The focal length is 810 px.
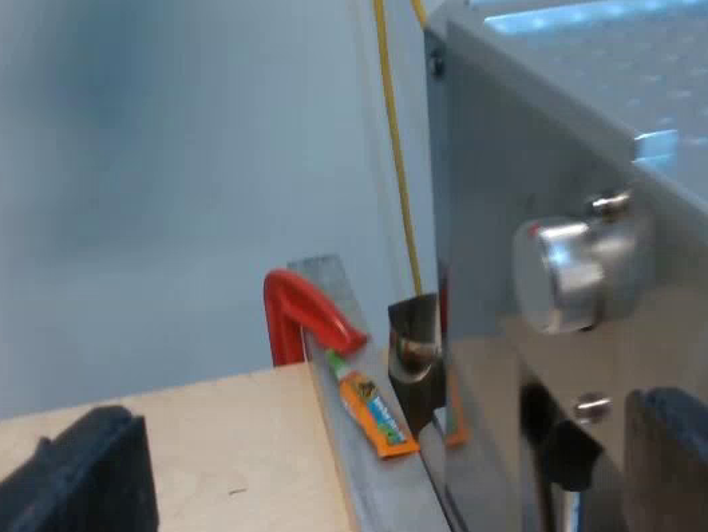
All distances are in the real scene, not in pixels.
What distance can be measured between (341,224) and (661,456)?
1096 mm

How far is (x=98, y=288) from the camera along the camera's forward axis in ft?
3.942

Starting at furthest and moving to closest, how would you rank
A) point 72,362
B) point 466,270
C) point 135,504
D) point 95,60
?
point 72,362 → point 95,60 → point 466,270 → point 135,504

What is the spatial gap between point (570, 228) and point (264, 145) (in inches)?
35.71

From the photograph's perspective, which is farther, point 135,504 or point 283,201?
point 283,201

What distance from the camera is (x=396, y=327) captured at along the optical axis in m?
0.590

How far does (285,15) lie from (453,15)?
722mm

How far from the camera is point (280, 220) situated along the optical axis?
118.4 centimetres

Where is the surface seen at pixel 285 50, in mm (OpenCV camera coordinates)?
(-88, -279, 1059)

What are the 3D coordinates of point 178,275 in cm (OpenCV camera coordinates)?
(-26.0, 1.4, 120.8)

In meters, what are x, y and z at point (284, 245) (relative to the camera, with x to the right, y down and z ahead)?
(-0.103, -0.030, 1.205)

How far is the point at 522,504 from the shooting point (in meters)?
0.358

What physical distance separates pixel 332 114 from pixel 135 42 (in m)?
0.266

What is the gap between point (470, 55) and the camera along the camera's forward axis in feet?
1.081

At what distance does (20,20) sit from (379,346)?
0.667 metres

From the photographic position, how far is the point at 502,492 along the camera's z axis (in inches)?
14.91

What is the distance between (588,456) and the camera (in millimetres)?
324

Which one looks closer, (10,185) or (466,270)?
(466,270)

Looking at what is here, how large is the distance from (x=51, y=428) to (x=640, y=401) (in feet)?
2.040

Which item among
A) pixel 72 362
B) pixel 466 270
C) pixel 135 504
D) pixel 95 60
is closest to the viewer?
pixel 135 504

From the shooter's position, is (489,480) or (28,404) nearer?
(489,480)

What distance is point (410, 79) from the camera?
3.548ft

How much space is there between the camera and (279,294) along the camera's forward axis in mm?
676
